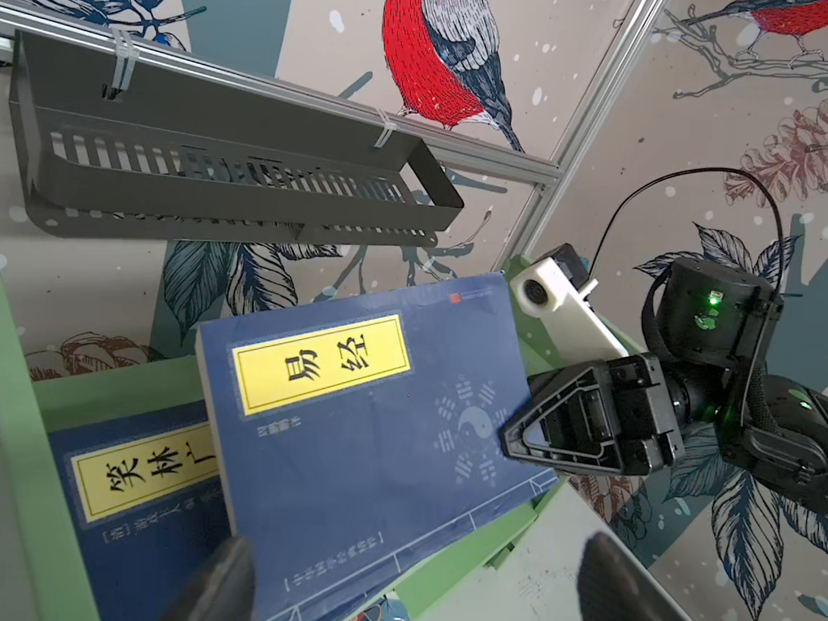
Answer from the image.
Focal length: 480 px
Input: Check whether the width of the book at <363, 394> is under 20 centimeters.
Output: yes
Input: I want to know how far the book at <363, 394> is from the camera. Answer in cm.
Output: 24 centimeters
